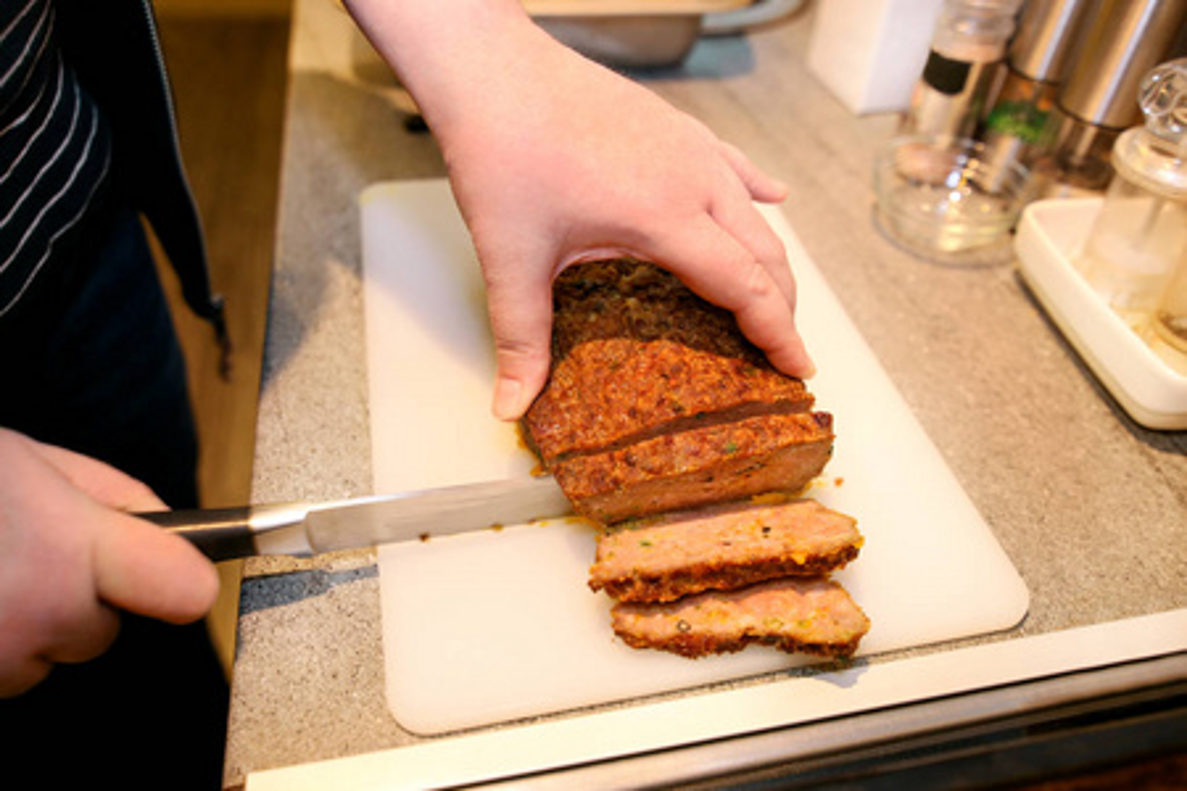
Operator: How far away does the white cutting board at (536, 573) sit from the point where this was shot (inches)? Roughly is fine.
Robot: 18 in
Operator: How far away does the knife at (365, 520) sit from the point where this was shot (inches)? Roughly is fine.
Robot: 17 in
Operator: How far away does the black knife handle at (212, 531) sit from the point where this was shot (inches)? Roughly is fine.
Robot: 16 in
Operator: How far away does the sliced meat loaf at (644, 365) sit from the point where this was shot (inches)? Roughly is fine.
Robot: 18 in
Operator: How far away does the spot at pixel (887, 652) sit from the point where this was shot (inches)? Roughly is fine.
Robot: 17 in
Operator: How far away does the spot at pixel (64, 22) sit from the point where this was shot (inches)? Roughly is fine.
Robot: 19 in
